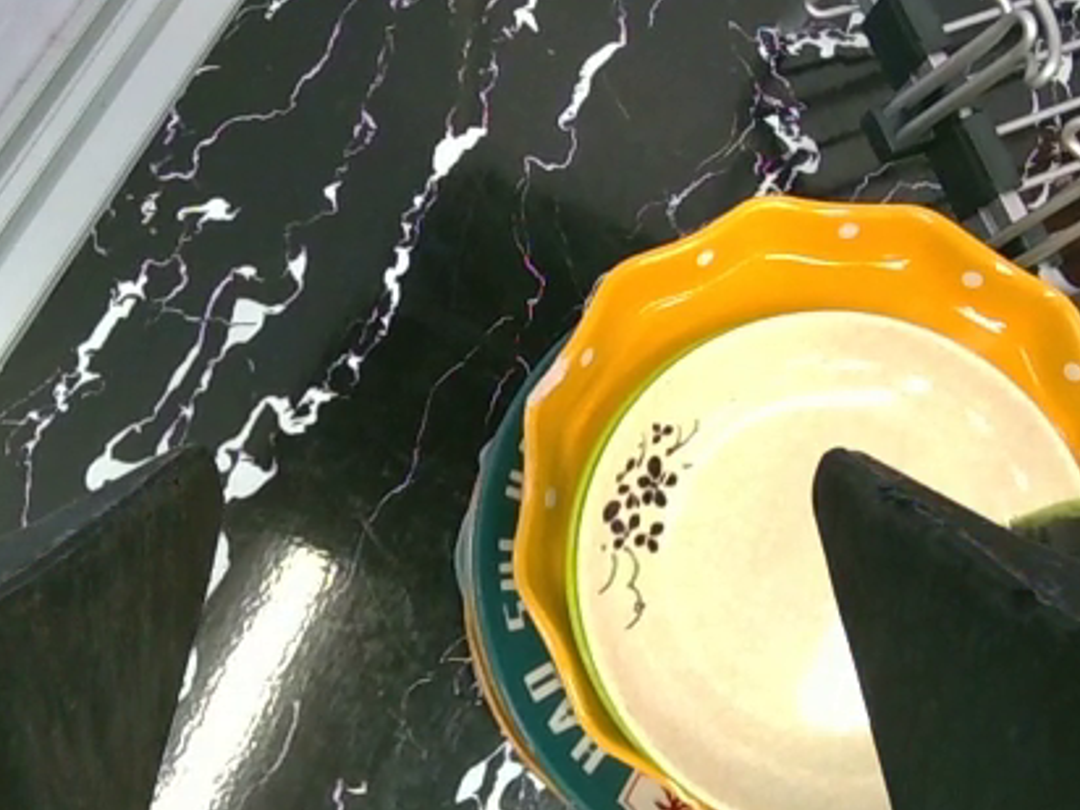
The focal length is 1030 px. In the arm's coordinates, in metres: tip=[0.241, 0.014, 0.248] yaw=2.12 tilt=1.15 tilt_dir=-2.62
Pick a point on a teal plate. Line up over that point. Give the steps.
Teal plate: at (630, 808)
Going straight down, the gripper lands at: (490, 564)
Error right in the image ≈ 0.043 m
Error up in the image ≈ -0.070 m
Image right, in the arm's axes = (cos(yaw), sin(yaw)) = (cos(2.12), sin(2.12)) = (-0.522, 0.853)
Image up, in the arm's axes = (-sin(yaw), cos(yaw)) = (-0.853, -0.522)
Move = error right × image right + error up × image up = 0.043 × (-0.522, 0.853) + (-0.070) × (-0.853, -0.522) = (0.037, 0.073) m
Target = tip + move = (0.241, 0.014) + (0.037, 0.073) = (0.278, 0.087) m
Length of the move = √(0.037² + 0.073²) = 0.082 m
Lined up to begin with (within 0.02 m)? 0.082 ≥ 0.02, so no
